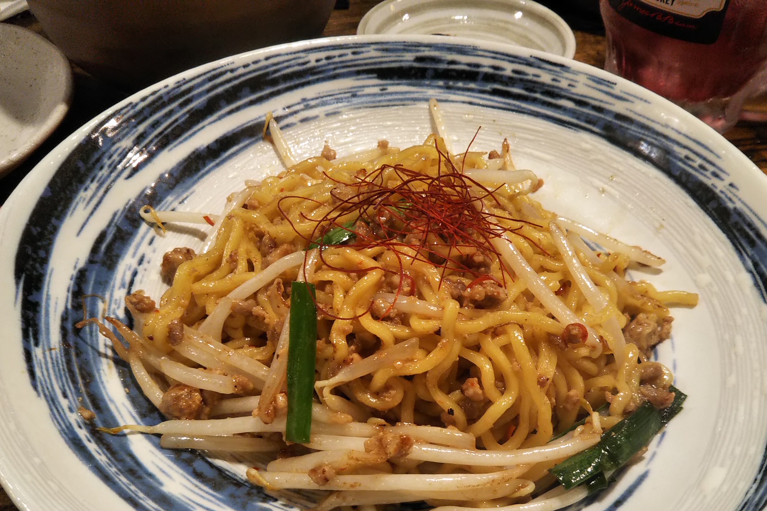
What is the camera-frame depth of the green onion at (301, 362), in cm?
23.3
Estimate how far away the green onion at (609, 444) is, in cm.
23.7
